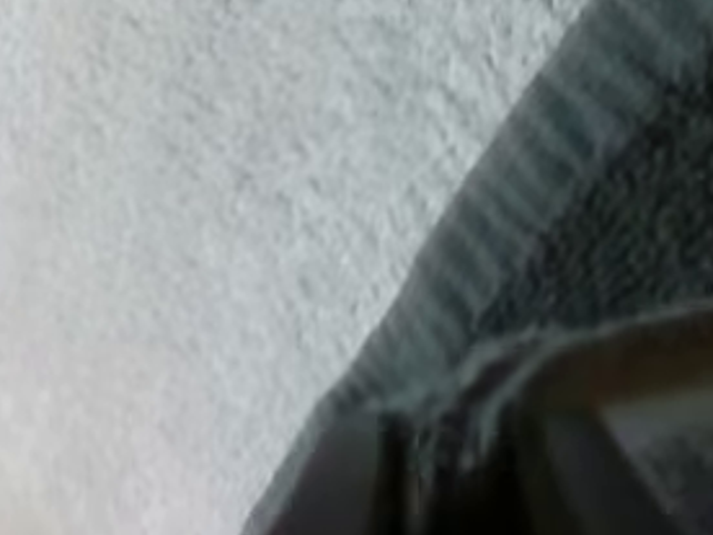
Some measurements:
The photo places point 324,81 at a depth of 0.27 m.
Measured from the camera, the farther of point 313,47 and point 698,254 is point 313,47.
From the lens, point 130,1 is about 0.32 m away.
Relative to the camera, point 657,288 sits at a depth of 0.22 m.
